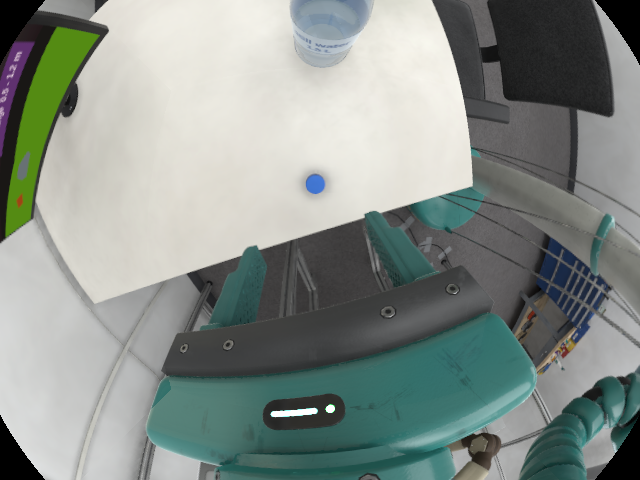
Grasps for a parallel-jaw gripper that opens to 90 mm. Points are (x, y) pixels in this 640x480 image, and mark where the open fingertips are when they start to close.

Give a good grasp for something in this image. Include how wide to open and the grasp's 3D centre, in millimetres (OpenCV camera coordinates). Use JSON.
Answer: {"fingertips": [[300, 185], [330, 180]], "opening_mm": 55, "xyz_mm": [-9, -105, 392]}

